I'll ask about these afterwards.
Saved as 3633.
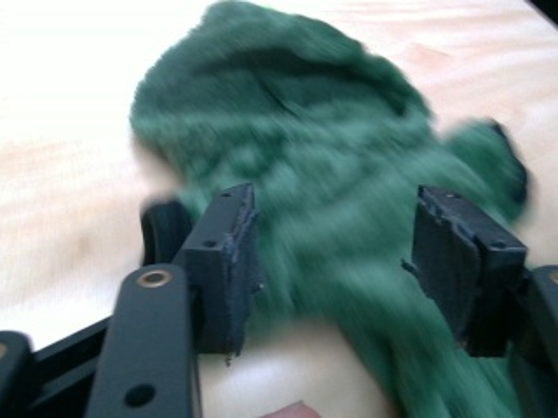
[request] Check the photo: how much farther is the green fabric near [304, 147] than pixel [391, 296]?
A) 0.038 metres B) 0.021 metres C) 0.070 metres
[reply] A) 0.038 metres
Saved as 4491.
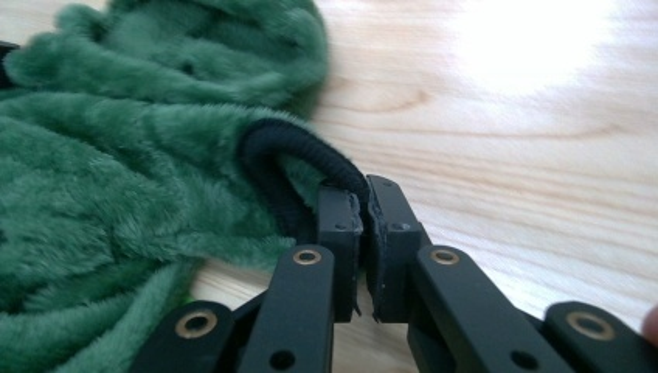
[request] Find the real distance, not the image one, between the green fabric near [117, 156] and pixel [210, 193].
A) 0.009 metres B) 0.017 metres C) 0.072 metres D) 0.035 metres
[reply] D) 0.035 metres
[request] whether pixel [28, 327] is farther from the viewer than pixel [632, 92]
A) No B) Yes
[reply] A) No
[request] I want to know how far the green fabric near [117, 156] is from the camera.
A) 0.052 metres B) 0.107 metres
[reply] B) 0.107 metres
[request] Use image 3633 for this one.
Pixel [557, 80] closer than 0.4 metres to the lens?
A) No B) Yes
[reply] B) Yes
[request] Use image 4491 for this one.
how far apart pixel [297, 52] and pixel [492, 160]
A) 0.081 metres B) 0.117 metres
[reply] A) 0.081 metres
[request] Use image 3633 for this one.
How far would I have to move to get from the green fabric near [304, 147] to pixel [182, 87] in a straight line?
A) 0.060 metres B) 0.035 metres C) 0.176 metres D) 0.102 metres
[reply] A) 0.060 metres
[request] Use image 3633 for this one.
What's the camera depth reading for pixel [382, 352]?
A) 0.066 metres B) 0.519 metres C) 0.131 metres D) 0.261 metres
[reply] C) 0.131 metres
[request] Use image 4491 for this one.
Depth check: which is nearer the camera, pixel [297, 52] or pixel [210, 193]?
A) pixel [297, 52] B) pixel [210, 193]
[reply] B) pixel [210, 193]
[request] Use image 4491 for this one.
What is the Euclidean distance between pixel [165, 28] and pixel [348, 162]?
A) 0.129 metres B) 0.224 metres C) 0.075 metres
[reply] A) 0.129 metres
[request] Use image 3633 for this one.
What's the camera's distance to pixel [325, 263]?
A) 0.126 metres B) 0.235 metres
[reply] A) 0.126 metres
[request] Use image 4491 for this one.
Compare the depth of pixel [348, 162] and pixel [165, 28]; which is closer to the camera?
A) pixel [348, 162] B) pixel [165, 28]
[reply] A) pixel [348, 162]
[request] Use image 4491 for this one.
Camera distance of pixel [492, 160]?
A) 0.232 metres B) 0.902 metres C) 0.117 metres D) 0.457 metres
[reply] C) 0.117 metres
